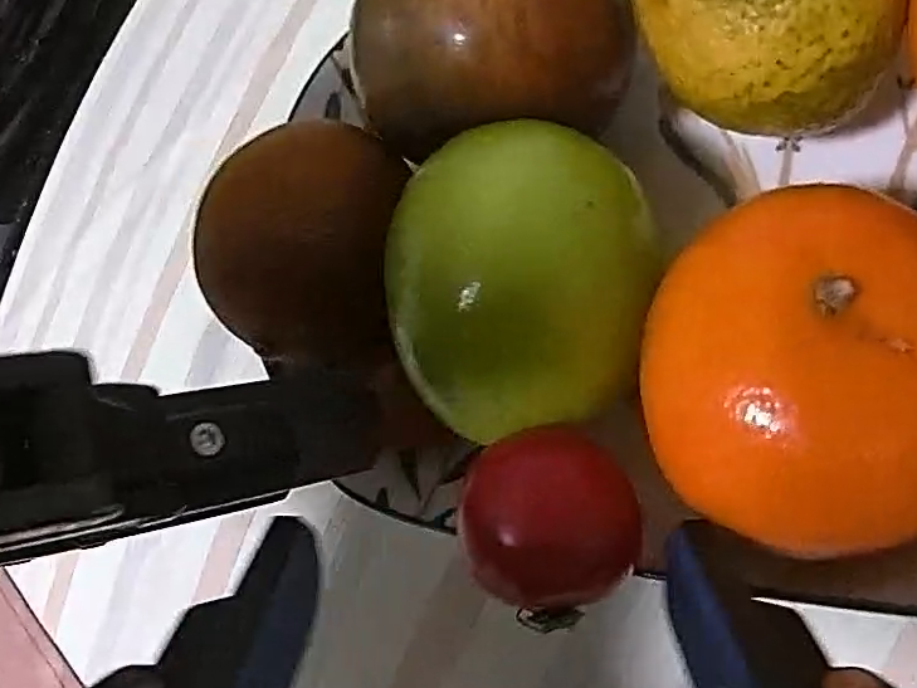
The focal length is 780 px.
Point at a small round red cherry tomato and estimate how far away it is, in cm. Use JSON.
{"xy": [546, 506], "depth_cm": 12.2}
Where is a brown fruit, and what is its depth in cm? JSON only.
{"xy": [491, 13], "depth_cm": 13.9}
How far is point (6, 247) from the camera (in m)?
0.353
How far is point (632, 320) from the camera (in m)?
0.133
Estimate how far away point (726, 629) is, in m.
0.091
